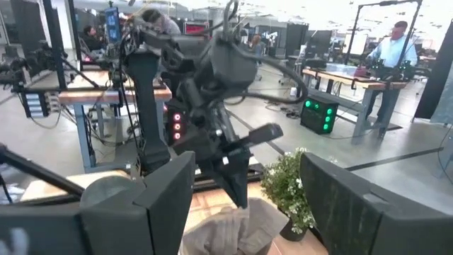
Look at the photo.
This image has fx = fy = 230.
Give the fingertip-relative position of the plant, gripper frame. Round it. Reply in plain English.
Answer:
Travel 11 centimetres to the right, 24 centimetres down and 33 centimetres forward.
